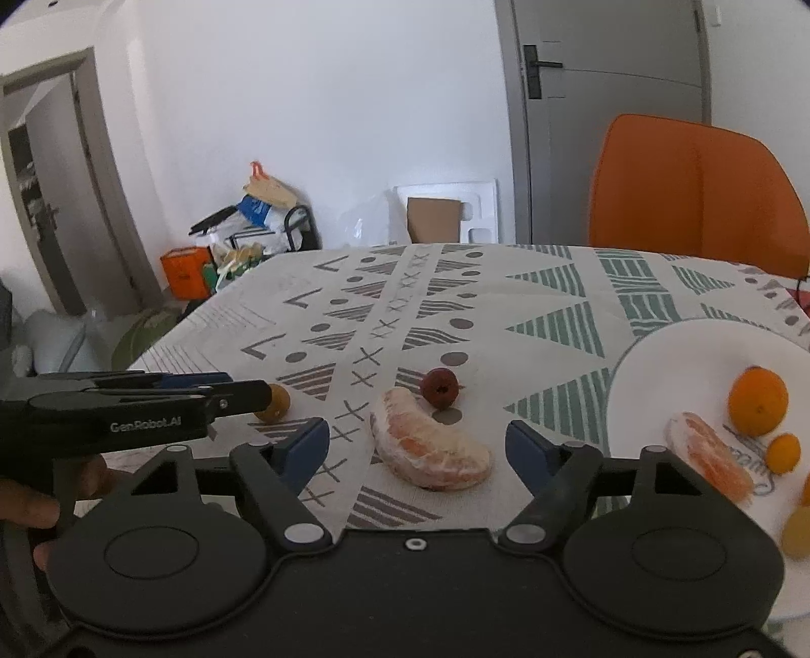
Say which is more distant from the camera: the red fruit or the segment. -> red fruit
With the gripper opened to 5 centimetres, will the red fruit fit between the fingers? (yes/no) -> Yes
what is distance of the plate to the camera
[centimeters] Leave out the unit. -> 19.5
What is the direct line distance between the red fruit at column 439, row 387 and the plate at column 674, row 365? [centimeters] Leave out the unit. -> 15.1
